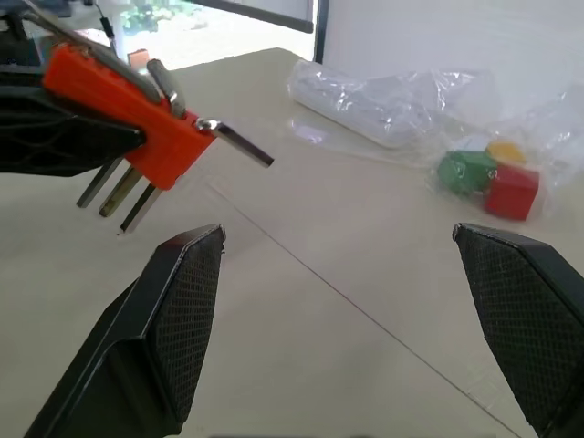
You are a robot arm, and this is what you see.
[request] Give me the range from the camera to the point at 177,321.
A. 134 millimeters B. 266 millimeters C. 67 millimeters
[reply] C.
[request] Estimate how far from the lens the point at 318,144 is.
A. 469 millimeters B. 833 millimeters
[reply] A.
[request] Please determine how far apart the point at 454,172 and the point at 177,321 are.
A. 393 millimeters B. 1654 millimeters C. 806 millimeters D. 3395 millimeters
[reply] A.
